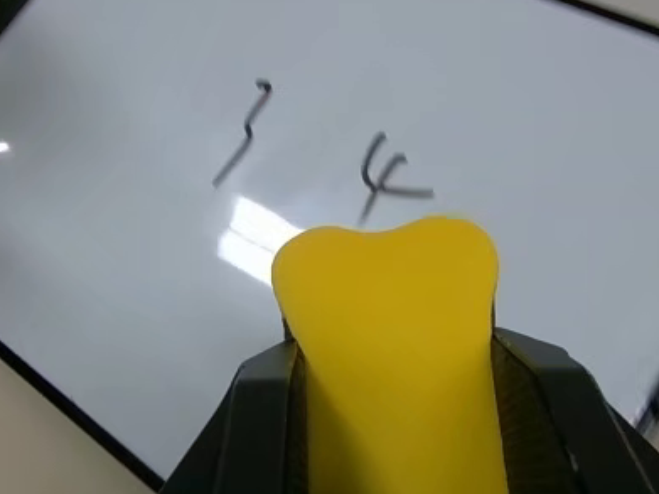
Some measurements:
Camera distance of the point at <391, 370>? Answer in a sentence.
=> The camera sees the point at <391, 370> at a depth of 9.3 centimetres.
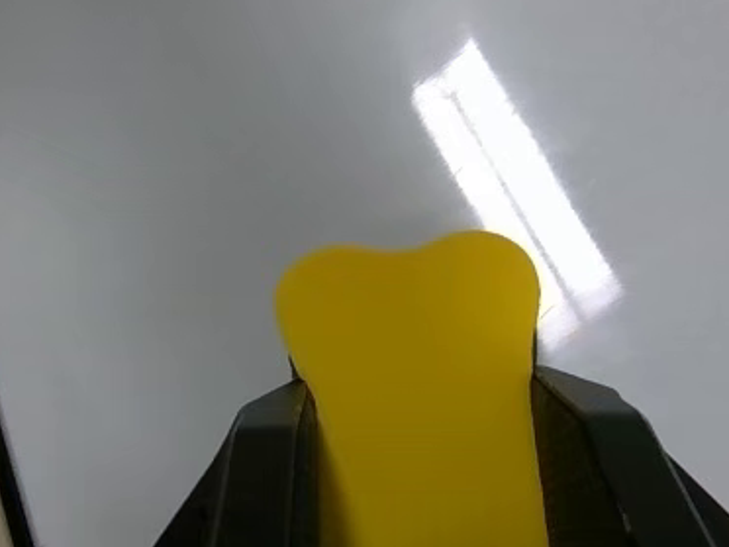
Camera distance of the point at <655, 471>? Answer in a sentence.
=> The camera sees the point at <655, 471> at a depth of 7.1 centimetres.
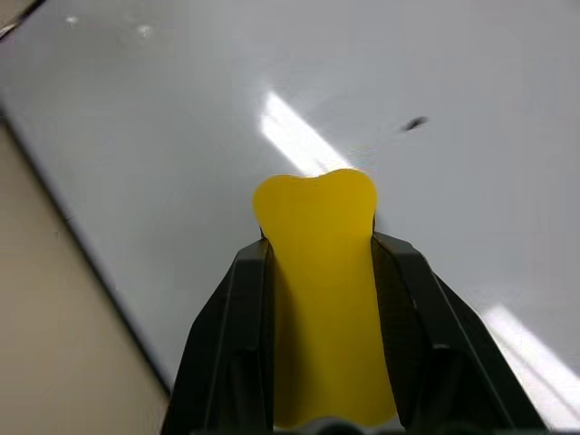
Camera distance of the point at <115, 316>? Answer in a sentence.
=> The camera sees the point at <115, 316> at a depth of 13.6 centimetres.
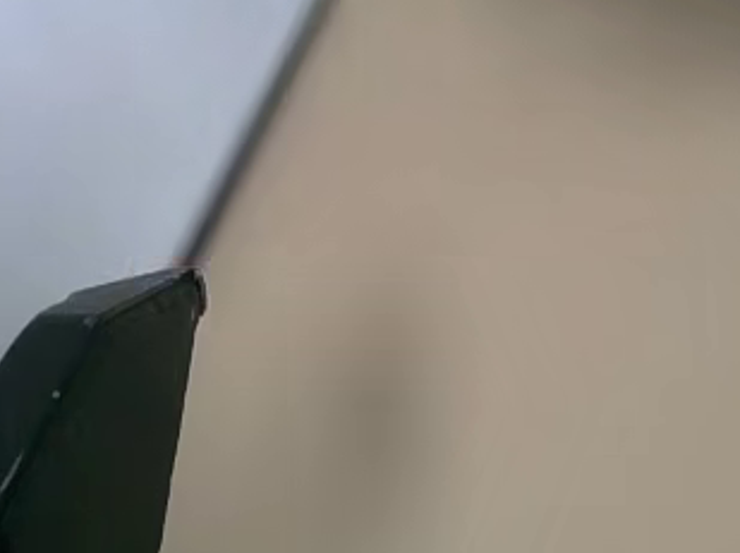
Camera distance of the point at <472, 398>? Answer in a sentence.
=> The camera sees the point at <472, 398> at a depth of 20.2 centimetres.
